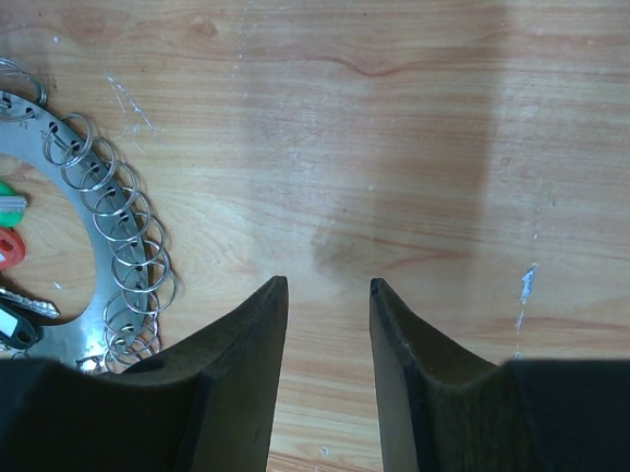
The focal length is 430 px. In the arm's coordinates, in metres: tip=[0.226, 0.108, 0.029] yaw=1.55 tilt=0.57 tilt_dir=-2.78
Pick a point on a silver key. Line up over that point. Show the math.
Silver key: at (45, 309)
Going straight down, the gripper lands at: (340, 267)
Offset right in the image ≈ -0.154 m
Offset up in the image ≈ -0.040 m
Image right, in the arm's axes = (cos(yaw), sin(yaw)) = (cos(1.55), sin(1.55)) = (0.021, 1.000)
Image up, in the arm's axes = (-sin(yaw), cos(yaw)) = (-1.000, 0.021)
Move = offset right × image right + offset up × image up = -0.154 × (0.021, 1.000) + (-0.040) × (-1.000, 0.021) = (0.037, -0.155) m
Goal = tip + move = (0.226, 0.108) + (0.037, -0.155) = (0.263, -0.047) m
Distance to move = √(0.037² + (-0.155)²) = 0.159 m
Lined up before moving (within 0.02 m)? 0.159 ≥ 0.02, so no
